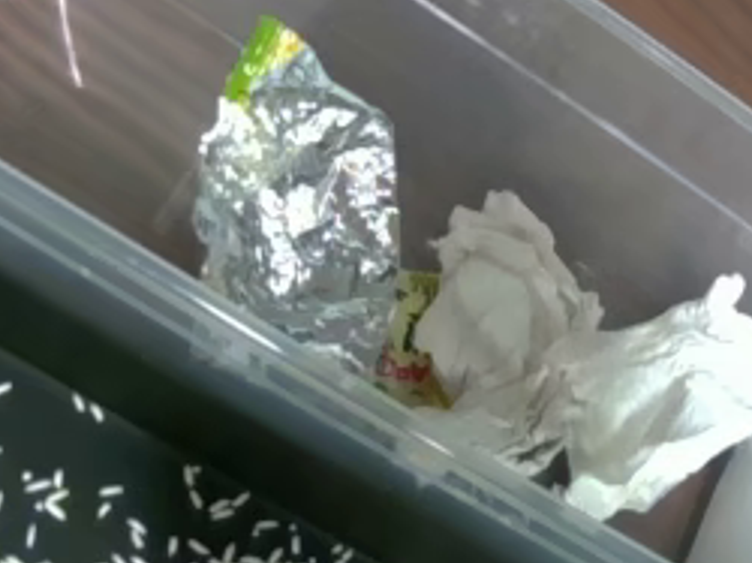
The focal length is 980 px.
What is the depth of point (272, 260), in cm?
28.8
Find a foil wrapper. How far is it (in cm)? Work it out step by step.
Position in the image: (299, 143)
Edge pixels: (204, 137), (396, 238)
Size in pixels = √((396 − 204)² + (238 − 137)²) = 217 px
Physical size ≈ 6.3 cm
Distance = focal length × physical size ÷ size in pixels = 980 × 6.3 ÷ 217 = 28.5 cm
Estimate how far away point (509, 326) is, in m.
0.303
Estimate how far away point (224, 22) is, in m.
0.323
